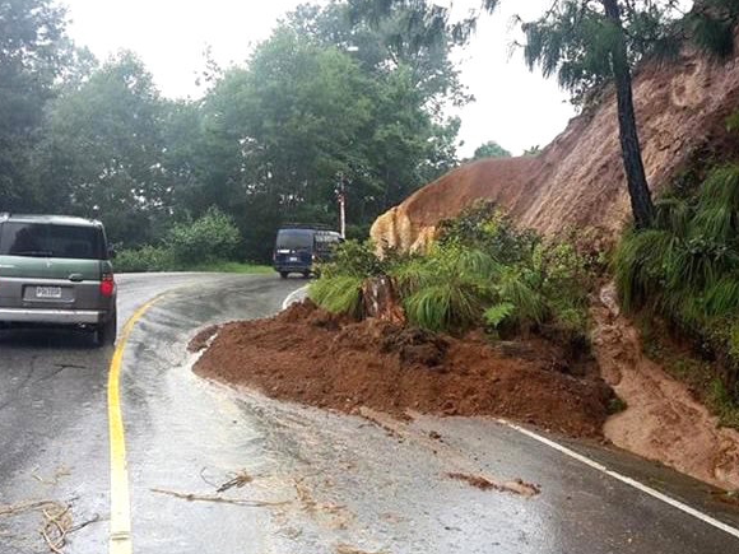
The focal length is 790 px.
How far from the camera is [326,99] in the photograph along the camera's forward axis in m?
45.1

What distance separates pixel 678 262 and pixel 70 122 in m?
42.9

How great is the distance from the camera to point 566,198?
16.8 metres

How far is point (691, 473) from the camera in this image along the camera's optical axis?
7647 mm

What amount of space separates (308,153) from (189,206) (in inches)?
353

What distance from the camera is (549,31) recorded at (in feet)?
34.2

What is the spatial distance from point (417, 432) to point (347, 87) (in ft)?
136

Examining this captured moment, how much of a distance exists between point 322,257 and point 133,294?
11405mm

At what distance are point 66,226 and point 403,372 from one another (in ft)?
18.4

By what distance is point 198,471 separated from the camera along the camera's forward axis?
241 inches

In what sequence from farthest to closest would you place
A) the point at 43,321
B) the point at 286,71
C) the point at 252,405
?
the point at 286,71, the point at 43,321, the point at 252,405

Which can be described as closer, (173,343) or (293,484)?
(293,484)

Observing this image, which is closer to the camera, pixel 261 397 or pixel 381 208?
pixel 261 397

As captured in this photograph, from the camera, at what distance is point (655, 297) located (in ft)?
35.4

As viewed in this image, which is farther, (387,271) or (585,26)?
(387,271)

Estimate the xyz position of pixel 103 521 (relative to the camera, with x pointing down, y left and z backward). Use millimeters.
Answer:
(1544, 1677, -4941)

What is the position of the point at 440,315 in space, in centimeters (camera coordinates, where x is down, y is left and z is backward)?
(55, -101, -1126)

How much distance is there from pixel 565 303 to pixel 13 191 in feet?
99.7

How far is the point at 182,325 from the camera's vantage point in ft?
49.9

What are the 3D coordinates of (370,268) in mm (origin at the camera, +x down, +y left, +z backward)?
(-159, -11, -14067)

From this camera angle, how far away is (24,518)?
4936 mm

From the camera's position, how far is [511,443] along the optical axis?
7750 mm

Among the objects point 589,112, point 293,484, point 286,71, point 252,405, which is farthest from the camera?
point 286,71
